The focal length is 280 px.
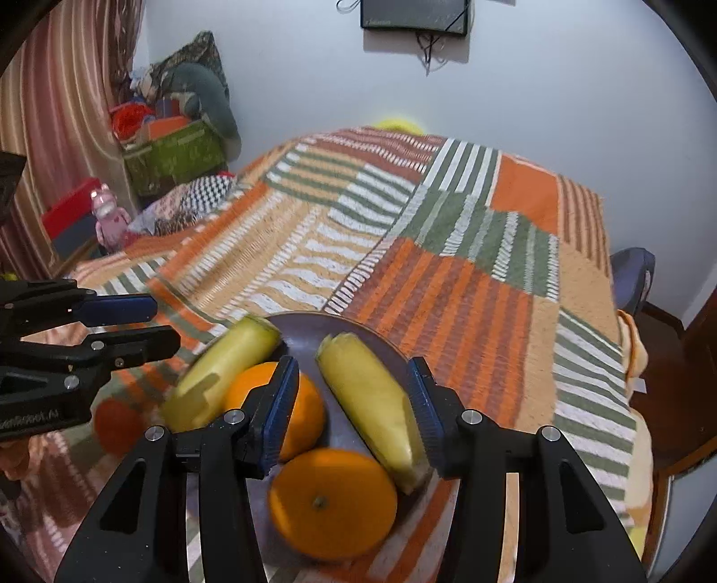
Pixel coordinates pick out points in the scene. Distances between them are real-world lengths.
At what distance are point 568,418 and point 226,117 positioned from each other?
1.60m

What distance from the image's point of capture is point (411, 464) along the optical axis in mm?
122

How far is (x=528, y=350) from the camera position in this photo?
0.692ft

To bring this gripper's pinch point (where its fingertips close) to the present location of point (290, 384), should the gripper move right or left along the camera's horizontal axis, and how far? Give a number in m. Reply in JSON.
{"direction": "left", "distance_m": 0.023}

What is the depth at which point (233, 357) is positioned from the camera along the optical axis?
0.18 meters

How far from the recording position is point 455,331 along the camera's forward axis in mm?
227

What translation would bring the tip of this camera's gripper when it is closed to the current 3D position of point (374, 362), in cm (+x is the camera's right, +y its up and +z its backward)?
(1.5, -0.6, -4.8)

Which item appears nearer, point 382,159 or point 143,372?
point 143,372

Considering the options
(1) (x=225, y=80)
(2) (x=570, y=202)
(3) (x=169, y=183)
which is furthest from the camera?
(1) (x=225, y=80)

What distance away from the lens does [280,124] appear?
1148 mm

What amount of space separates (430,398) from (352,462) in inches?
2.51

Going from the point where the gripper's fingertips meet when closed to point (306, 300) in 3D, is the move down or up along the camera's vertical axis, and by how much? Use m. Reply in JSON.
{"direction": "up", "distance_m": 0.034}

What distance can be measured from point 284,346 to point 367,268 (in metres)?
0.11

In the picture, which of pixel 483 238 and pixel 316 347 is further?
pixel 483 238

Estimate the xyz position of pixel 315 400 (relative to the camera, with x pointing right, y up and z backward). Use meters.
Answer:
(-0.021, -0.061, -0.155)

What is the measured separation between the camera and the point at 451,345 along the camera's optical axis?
21.7 centimetres

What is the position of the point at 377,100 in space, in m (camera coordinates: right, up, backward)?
(0.116, 0.812, -0.934)

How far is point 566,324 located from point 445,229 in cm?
17.8

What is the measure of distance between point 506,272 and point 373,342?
0.589 ft

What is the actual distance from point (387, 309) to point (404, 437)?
12.8cm

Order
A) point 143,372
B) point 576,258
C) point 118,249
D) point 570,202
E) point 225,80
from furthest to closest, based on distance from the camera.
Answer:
point 225,80 > point 118,249 > point 570,202 > point 576,258 > point 143,372

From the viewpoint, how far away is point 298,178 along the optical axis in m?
0.36

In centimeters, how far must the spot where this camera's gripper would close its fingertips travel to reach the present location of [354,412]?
3.8

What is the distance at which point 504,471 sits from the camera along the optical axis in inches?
2.02

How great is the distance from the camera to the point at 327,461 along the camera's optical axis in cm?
11.9

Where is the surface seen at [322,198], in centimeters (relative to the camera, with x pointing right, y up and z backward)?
(-3.5, 12.6, -33.9)

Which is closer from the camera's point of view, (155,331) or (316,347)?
(155,331)
